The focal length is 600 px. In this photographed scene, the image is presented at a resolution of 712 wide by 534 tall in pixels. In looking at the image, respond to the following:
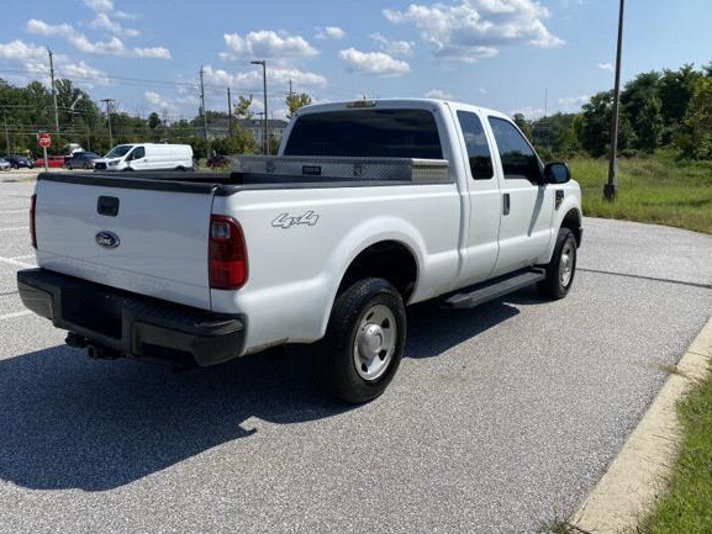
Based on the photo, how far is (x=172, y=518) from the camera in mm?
2726

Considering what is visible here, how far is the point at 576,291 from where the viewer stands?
7.35 meters

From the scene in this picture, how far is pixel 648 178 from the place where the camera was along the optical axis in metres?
31.5

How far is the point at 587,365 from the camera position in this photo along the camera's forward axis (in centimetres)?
484

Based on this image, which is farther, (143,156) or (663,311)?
(143,156)

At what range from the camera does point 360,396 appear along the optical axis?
3.88m

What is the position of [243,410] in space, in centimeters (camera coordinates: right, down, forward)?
(-72, 91, 387)

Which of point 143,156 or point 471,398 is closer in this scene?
point 471,398

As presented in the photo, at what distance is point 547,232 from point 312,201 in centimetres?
365

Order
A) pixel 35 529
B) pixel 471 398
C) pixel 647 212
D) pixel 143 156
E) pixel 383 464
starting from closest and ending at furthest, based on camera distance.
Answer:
pixel 35 529
pixel 383 464
pixel 471 398
pixel 647 212
pixel 143 156

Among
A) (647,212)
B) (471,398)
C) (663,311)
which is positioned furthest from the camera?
(647,212)

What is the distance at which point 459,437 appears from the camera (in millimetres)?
3572

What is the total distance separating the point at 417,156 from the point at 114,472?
3.14 m

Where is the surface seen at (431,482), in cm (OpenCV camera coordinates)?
(38, 109, 308)

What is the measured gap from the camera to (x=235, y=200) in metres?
2.88

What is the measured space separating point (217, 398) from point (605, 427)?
8.09 feet

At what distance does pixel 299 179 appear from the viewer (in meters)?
4.90

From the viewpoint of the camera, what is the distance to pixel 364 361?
3934 millimetres

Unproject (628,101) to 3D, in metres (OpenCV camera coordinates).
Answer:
(27.99, -17.00, 62.52)

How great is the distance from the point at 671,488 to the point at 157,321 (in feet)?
8.78

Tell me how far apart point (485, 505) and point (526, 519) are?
0.64 ft

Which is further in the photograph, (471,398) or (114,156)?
(114,156)

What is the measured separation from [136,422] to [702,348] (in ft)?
15.2
